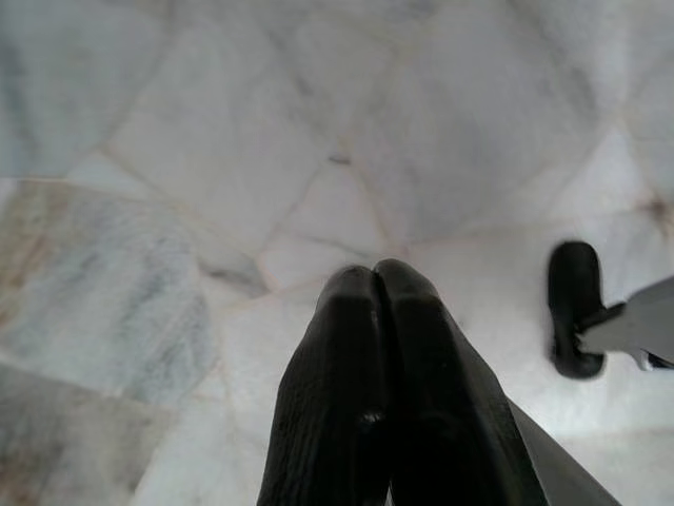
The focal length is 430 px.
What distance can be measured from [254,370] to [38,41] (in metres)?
0.801

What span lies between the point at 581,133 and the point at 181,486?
831 millimetres

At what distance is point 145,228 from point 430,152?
46.9 centimetres

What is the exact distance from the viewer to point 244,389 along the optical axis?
0.680 metres

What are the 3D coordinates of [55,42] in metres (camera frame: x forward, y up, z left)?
(0.862, 0.423, 0.579)

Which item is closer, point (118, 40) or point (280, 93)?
point (280, 93)

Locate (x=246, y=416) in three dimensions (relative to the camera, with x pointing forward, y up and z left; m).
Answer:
(0.681, -0.265, 0.150)

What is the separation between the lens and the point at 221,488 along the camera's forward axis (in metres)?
0.688

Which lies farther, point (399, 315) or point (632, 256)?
point (632, 256)

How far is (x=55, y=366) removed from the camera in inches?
29.03

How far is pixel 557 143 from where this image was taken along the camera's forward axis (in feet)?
2.029

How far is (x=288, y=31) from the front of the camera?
26.03 inches

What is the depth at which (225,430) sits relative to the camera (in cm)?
68.5

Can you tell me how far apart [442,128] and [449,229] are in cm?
15.1

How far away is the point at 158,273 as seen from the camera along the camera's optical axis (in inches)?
27.14

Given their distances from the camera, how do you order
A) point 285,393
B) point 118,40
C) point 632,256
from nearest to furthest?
point 285,393
point 632,256
point 118,40

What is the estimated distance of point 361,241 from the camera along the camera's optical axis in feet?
2.130

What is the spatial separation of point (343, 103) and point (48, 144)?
604mm

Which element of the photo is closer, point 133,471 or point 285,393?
point 285,393

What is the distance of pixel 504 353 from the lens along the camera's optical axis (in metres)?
0.630

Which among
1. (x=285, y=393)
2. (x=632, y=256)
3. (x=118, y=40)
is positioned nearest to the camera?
(x=285, y=393)

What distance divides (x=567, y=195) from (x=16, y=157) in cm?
99.8

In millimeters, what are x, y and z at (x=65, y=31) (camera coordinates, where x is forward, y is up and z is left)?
(861, 446, 557)
